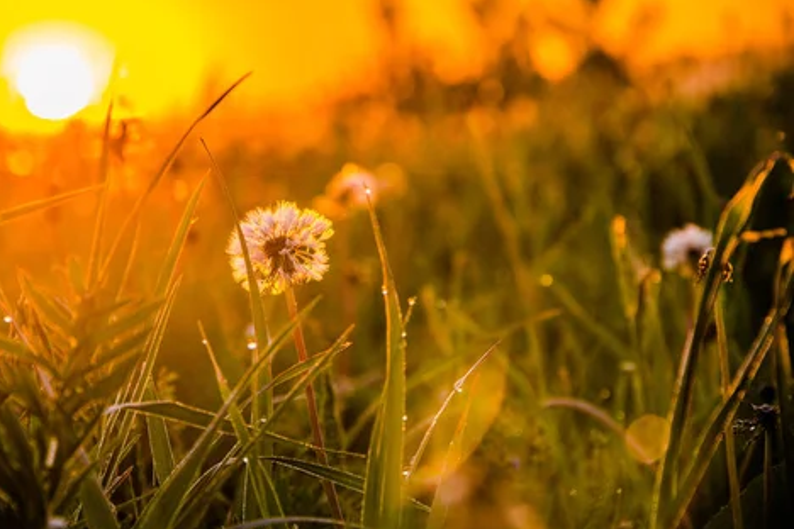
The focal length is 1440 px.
Query: Depth reading at the dandelion stem, in millimeters? No need to be exact. Leave out the unit.
Result: 536
Query: Could you check which is nearer to the camera, the blade of grass with dew at (255, 297) or pixel (652, 384)?
Result: blade of grass with dew at (255, 297)
Query: How far is the white dandelion puff at (280, 246) from the blade of grass with dew at (255, 297), in millimeters? No need to be exact. Leave out the unit.
Result: 62
Query: Can you tell me whether the white dandelion puff at (280, 246) or pixel (385, 455) is closer to the camera?
Result: pixel (385, 455)
Query: is the camera less than 550 mm away from pixel (38, 480)
Answer yes or no.
Result: yes
Query: depth from camera for pixel (654, 385)
Answer in millimeters. No need to be exact. Leave out the unit.
Result: 711
Query: distance the dandelion stem at (319, 431) and pixel (38, 480)
Answer in millimeters. No need to be exact. Leave out the unit.
Result: 148
